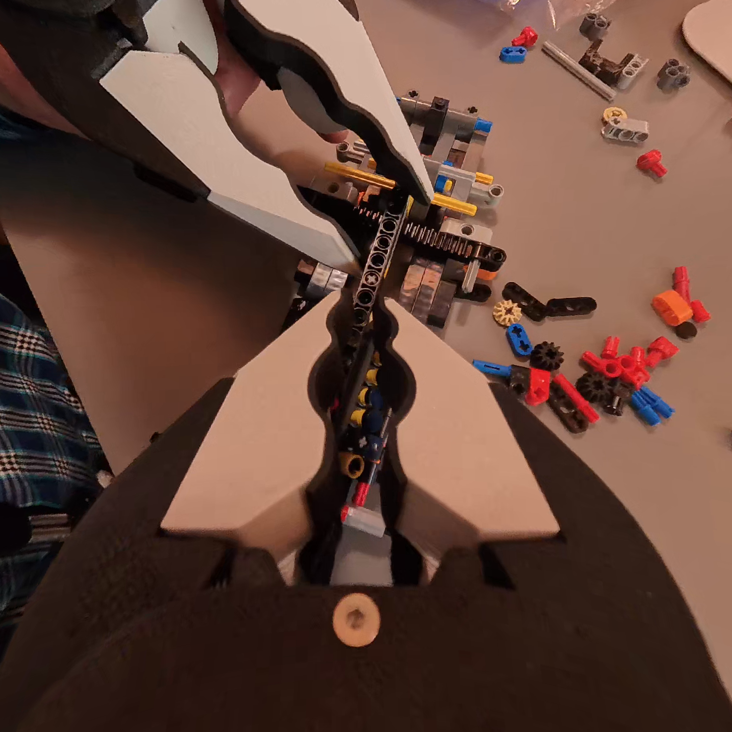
Estimate the depth separation of the spot at pixel <70, 69> relative to the spot at pixel <292, 442>. Round it.
1 inch
How far from the spot at pixel <726, 622> is the long black beam @ <380, 249>? Round it.
7 inches
Can you tell how far the long black beam @ <380, 249> is from the camera? Round it.
6 inches
At what distance from the camera does the spot at pixel <726, 622> appear? Round it.
6 inches
What's the distance between the spot at pixel <4, 62> and the spot at pixel <116, 129>? Round it.
3 inches
